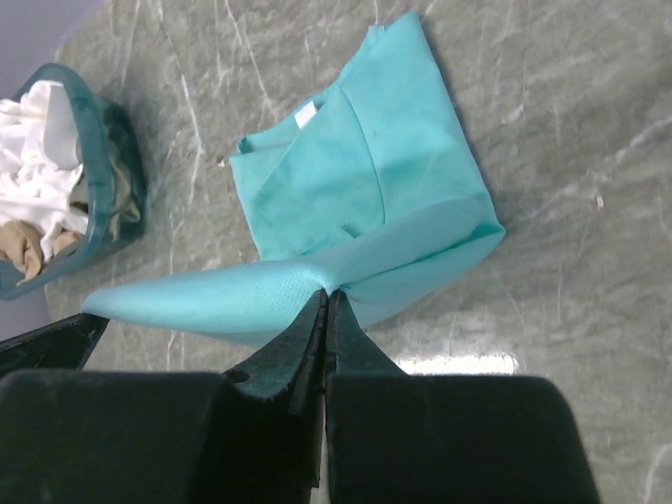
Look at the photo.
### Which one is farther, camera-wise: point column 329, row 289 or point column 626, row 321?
point column 626, row 321

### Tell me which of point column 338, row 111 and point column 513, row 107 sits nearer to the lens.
point column 513, row 107

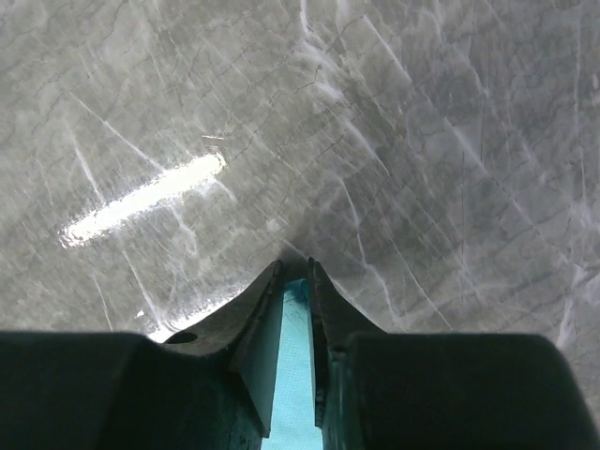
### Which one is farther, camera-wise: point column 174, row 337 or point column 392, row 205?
point column 392, row 205

